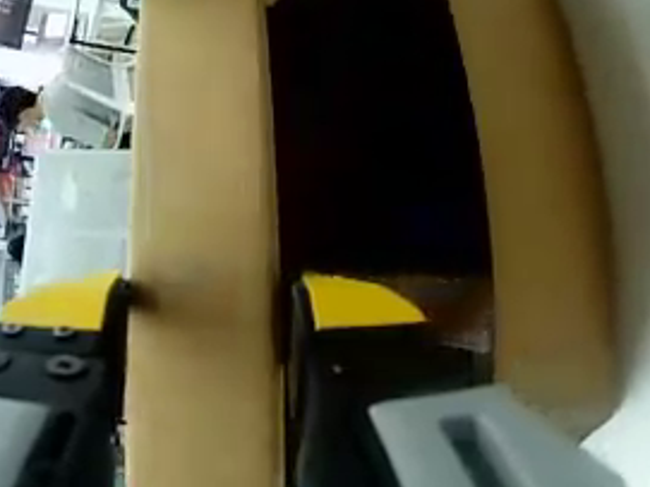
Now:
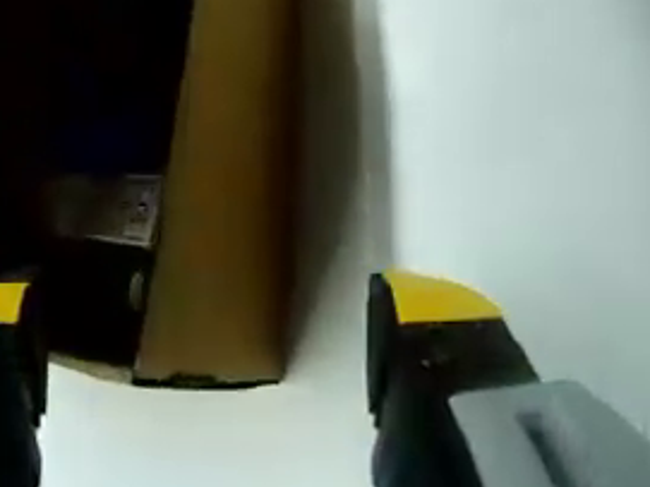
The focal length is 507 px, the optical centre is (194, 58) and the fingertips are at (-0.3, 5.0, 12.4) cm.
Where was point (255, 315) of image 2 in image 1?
[597, 346]
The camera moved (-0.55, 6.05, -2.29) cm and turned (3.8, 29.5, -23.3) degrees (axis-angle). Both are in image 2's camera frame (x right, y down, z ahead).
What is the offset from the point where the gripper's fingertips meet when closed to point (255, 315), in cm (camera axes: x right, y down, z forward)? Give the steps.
In image 1: (597, 346)
Lens distortion: too large to triangulate
Estimated depth ≈ 16.9 cm
Right of the camera ≈ 2.2 cm
Down from the camera ≈ 9.5 cm
Offset = (right, down, depth) - fingertips = (2.2, 9.5, 16.9) - (-0.3, 5.0, 12.4) = (2.5, 4.5, 4.5) cm
Between the fingers? no
